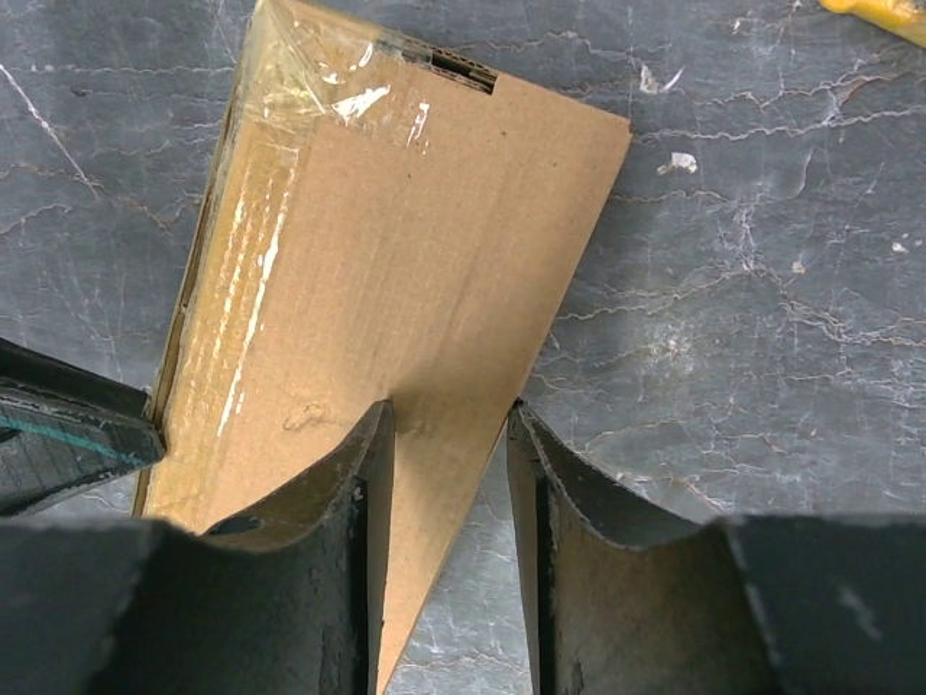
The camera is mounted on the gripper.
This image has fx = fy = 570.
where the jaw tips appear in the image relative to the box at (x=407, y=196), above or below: below
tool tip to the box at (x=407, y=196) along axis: 3.3 centimeters
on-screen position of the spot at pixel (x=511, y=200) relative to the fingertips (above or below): above
